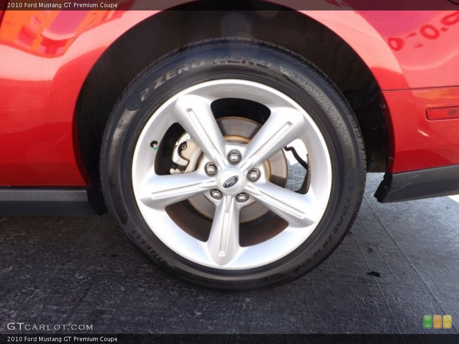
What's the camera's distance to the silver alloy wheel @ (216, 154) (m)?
1.587m
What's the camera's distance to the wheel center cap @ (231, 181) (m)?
1.591m
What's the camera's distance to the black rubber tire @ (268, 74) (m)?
1.504m
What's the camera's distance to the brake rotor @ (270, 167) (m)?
1.739m
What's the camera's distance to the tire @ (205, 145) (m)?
1.585m
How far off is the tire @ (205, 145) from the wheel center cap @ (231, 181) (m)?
0.113m
